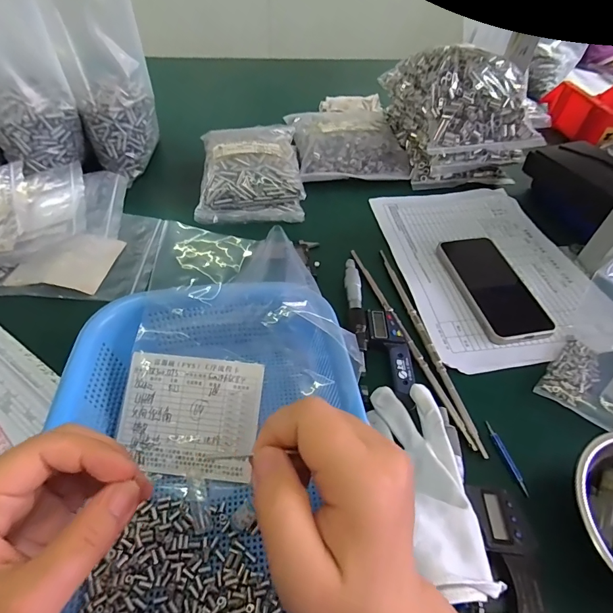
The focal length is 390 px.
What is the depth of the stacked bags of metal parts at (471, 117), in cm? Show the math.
Opposite edges: (386, 121), (531, 121)
True size parallel to the image plane ≈ 22.3 cm
Size in the image = 531 − 386 = 145 px
Depth = focal length × true size ÷ size in the image = 390 × 22.3 ÷ 145 = 60.0 cm
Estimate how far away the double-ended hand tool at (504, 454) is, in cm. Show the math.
Opposite edges: (485, 421), (529, 497)
True size parallel to the image plane ≈ 7.2 cm
Size in the image = √((529 − 485)² + (497 − 421)²) = 88 px
Depth = focal length × true size ÷ size in the image = 390 × 7.2 ÷ 88 = 31.9 cm
